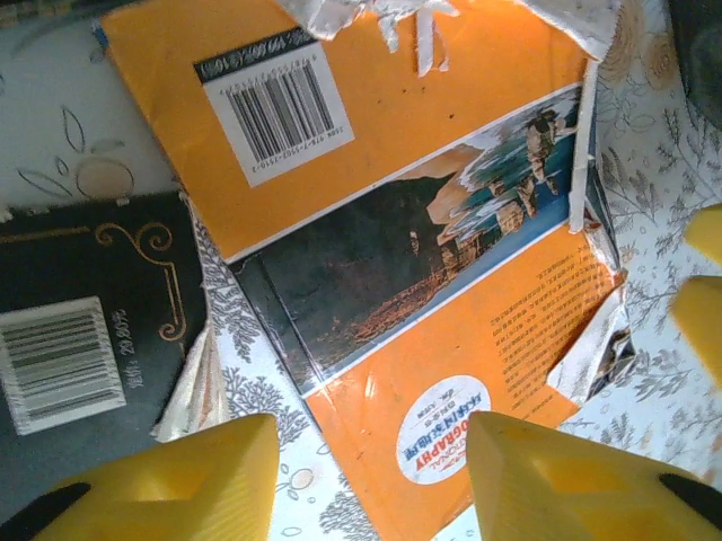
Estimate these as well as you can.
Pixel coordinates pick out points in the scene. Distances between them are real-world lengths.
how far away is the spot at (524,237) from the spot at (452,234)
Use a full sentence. From the spot at (452,234) to the spot at (524,237) it is 3.7cm.
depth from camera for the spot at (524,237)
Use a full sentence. The distance from the camera to the spot at (524,237) comes out to 17.7cm.
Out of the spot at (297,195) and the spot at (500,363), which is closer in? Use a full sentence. Looking at the spot at (297,195) and the spot at (500,363), what sits nearer the lens is the spot at (297,195).
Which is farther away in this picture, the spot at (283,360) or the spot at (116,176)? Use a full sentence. Comparing the spot at (283,360) with the spot at (116,176), the object at greater depth is the spot at (283,360).
